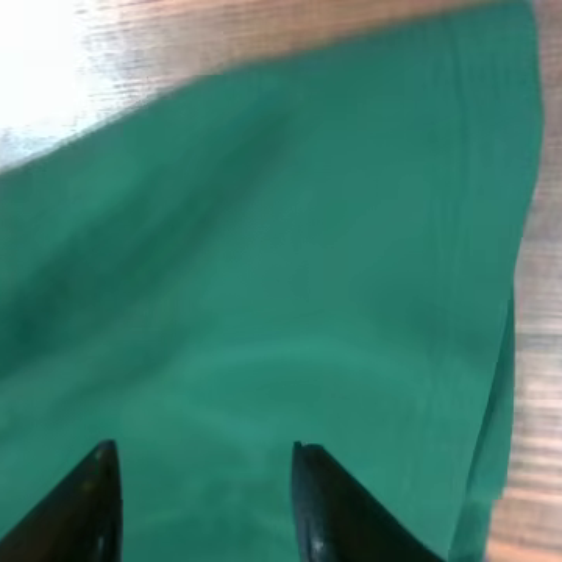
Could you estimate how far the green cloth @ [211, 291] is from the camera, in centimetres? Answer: It's 20.3 cm away.
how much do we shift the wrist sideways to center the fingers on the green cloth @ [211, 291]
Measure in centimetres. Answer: I'd say 0.3 cm left.
